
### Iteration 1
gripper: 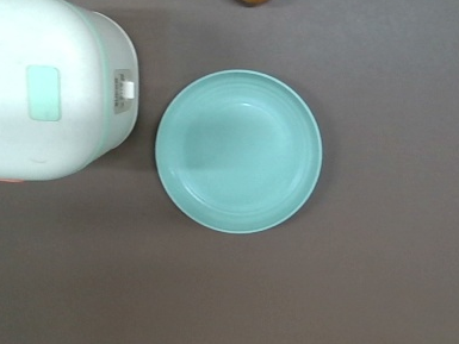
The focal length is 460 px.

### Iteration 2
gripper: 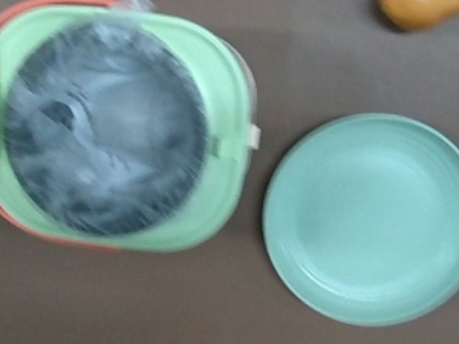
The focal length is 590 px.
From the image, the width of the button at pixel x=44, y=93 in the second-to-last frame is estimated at 2.6 cm.
